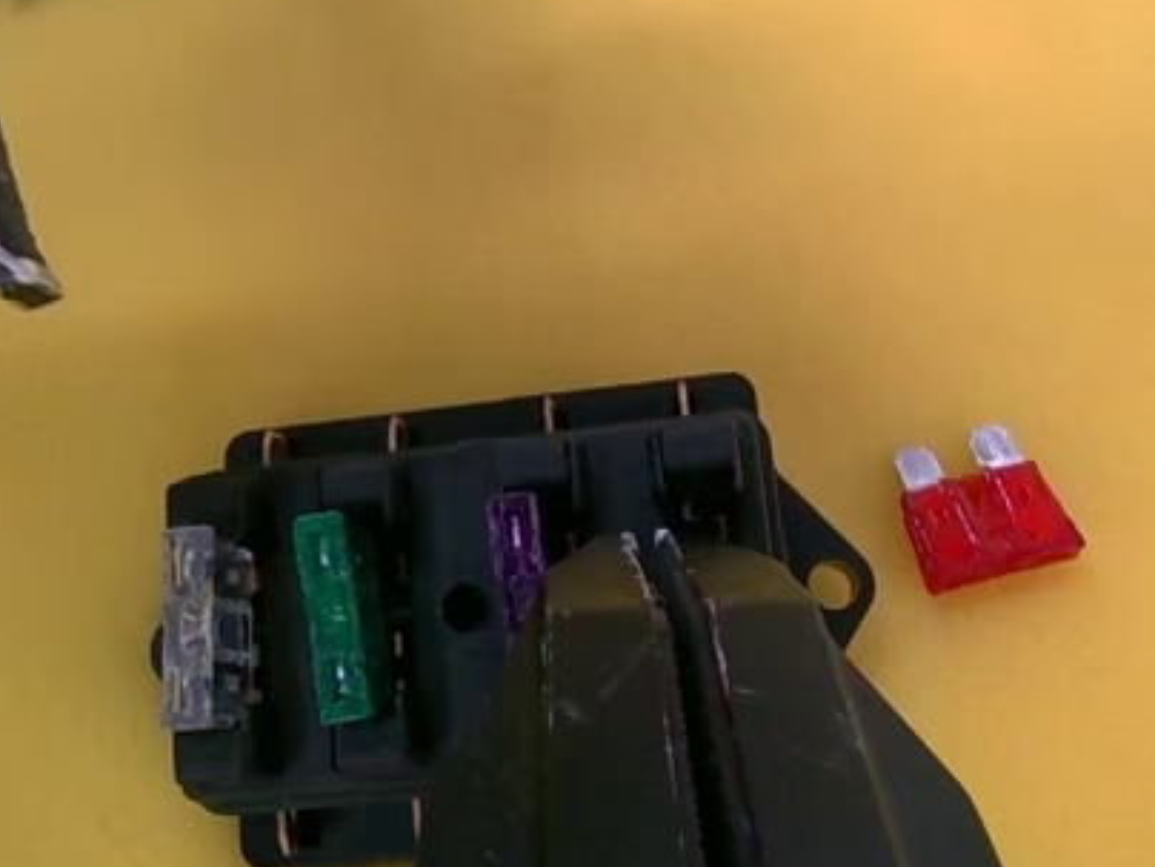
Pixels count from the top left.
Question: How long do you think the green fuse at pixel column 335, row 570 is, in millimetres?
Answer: 23 mm.

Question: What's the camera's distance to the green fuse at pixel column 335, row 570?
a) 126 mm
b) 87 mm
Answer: a

